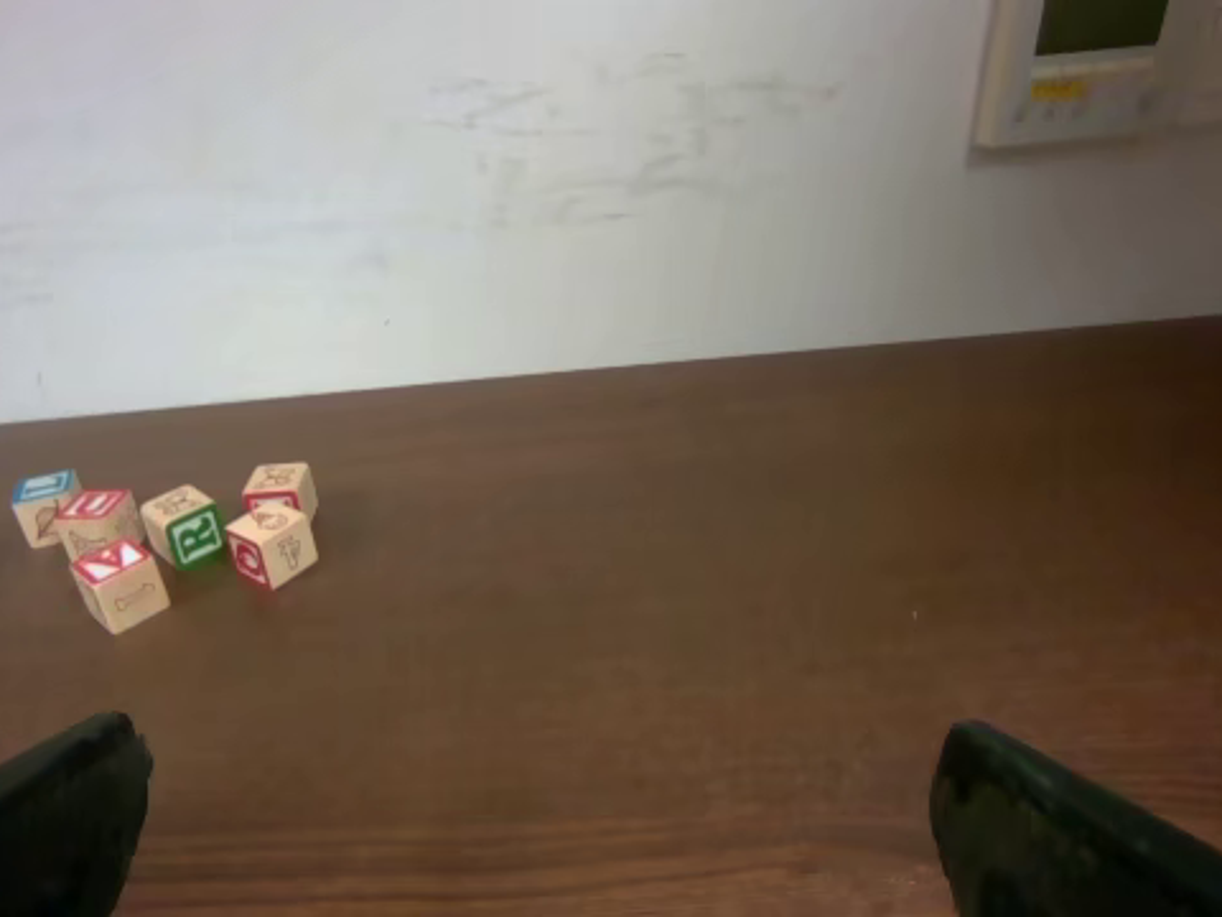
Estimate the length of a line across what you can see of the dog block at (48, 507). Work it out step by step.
Real size ≈ 3.9 cm
Edge pixels: (42, 475), (55, 542)
Size in the image = √((55 − 42)² + (542 − 475)²) = 68 px
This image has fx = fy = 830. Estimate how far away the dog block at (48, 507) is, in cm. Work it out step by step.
Distance = focal length × real size ÷ size in the image = 830 × 3.9 ÷ 68 = 47.6 cm
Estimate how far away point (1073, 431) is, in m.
0.503
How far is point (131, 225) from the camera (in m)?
0.567
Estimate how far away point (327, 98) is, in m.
0.534
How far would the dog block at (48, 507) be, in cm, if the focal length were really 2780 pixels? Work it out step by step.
Distance = focal length × real size ÷ size in the image = 2780 × 3.9 ÷ 68 = 159.4 cm
